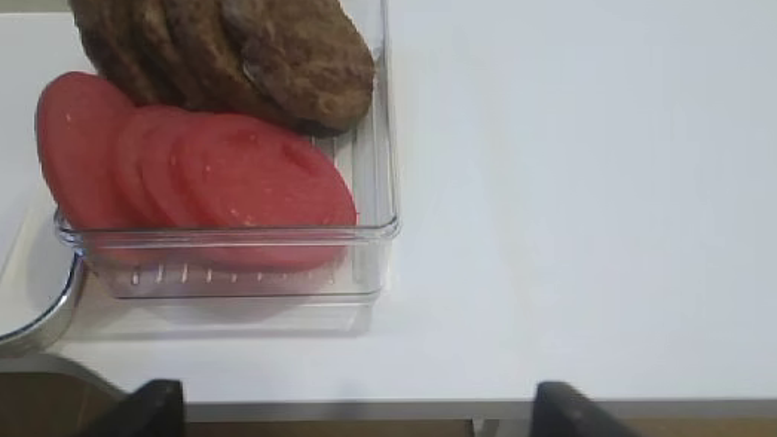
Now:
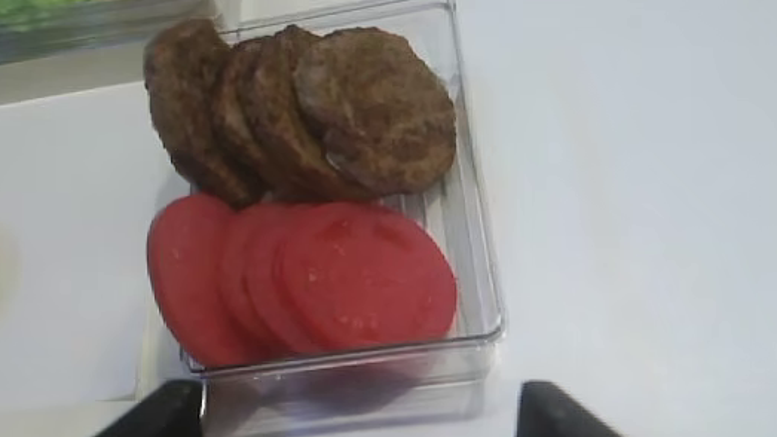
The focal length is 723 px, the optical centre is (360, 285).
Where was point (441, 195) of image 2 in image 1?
[352, 142]
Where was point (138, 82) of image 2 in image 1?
[64, 13]
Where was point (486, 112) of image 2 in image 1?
[404, 81]
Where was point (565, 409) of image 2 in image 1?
on the gripper
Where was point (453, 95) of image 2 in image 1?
[375, 57]
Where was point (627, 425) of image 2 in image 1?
[507, 355]
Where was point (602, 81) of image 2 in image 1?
[513, 69]
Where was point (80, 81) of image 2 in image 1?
[3, 2]
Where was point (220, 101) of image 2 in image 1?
[143, 1]
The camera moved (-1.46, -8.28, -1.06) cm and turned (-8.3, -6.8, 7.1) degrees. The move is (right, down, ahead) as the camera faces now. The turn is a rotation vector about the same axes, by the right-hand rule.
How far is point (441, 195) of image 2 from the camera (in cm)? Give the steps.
Same point in image 1: (352, 142)
Lens distortion: small
With the camera's turn undone = (352, 142) rotated by (8.3, 6.8, -7.1) degrees = (414, 25)
Shift in y = 25 − 195 = -170 px
Pixels from centre = 25 − 285 = -260 px
Depth = (focal length × move down − pixels from centre × move ahead) / shift = (723 × (-8.28) − (-260) × (-1.06)) / (-170) = (-5986.44 − 275.6) / (-170) = -6262.04 / (-170) = 36.8 cm
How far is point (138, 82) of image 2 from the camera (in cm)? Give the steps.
Same point in image 1: (64, 13)
Lens distortion: small
With the camera's turn undone = (64, 13) rotated by (8.3, 6.8, -7.1) degrees = (107, -63)
Shift in y = -63 − 82 = -145 px
Pixels from centre = -63 − 285 = -348 px
Depth = (focal length × move down − pixels from centre × move ahead) / shift = (723 × (-8.28) − (-348) × (-1.06)) / (-145) = (-5986.44 − 368.88) / (-145) = -6355.32 / (-145) = 43.8 cm
